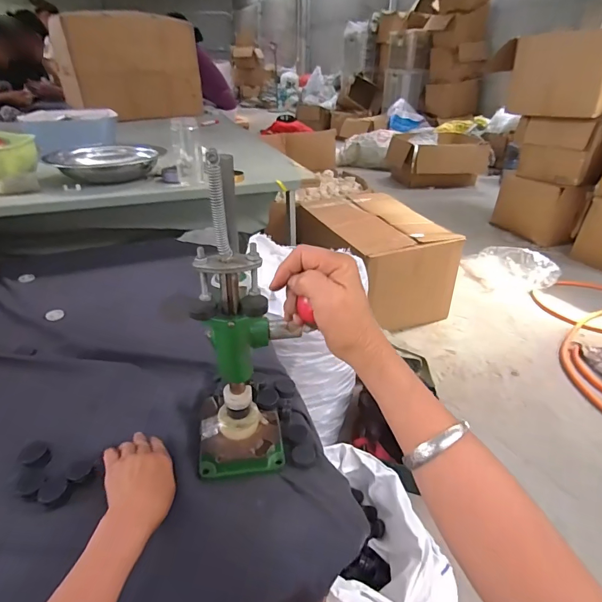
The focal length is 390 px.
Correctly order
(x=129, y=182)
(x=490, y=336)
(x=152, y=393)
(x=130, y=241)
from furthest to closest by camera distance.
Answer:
(x=490, y=336) → (x=130, y=241) → (x=129, y=182) → (x=152, y=393)

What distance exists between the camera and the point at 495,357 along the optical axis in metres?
1.552

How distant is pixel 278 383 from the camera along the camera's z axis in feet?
2.197

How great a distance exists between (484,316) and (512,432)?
2.094ft

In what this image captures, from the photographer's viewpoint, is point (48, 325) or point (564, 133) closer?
point (48, 325)

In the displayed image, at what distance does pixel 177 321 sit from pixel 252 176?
45.0cm

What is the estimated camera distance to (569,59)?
1.966m

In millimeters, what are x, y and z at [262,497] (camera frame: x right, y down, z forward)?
(-50, 259, 516)

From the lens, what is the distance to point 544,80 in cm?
209.3

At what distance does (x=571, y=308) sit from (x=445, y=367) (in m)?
0.750

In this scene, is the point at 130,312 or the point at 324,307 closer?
the point at 324,307

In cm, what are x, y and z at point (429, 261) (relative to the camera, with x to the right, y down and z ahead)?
(48.5, -14.8, 148.1)

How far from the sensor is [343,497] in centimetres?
50.6

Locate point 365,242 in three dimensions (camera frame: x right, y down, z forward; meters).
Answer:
(0.277, -0.252, 1.674)

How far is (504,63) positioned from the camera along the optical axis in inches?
88.95

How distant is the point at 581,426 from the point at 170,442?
1.270 meters

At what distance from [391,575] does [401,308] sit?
0.936 metres

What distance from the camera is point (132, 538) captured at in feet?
1.361

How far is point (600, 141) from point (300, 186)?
6.026 ft

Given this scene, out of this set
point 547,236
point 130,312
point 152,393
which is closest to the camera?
point 152,393

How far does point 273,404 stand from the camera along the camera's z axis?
0.598 m

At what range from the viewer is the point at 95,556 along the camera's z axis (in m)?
0.390

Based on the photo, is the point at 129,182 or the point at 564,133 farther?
the point at 564,133
